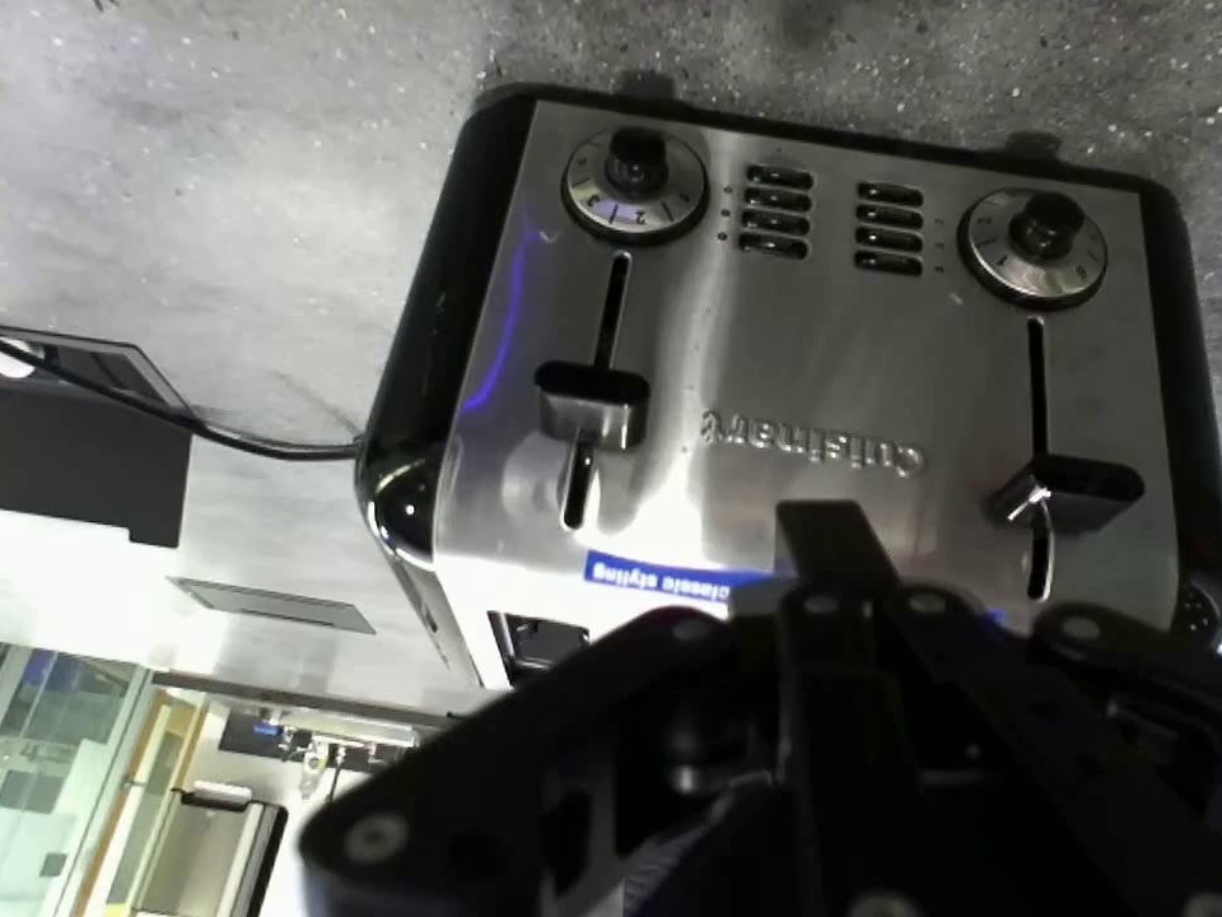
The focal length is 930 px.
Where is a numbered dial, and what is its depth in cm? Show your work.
Location: (635, 176)
Opposite edges: (564, 184), (705, 184)
Size in the image = 705 - 564 = 141 px
Actual size ~ 4.9 cm
Depth = focal length * actual size / size in the image = 930 * 4.9 / 141 = 32.3 cm
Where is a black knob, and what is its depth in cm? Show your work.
Location: (1049, 220)
Opposite edges: (1023, 251), (1073, 201)
Size in the image = sqrt((1073 - 1023)**2 + (251 - 201)**2) = 71 px
Actual size ~ 2.4 cm
Depth = focal length * actual size / size in the image = 930 * 2.4 / 71 = 31.4 cm
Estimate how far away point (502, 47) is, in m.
0.337
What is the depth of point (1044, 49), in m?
0.308
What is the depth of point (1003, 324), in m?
0.313
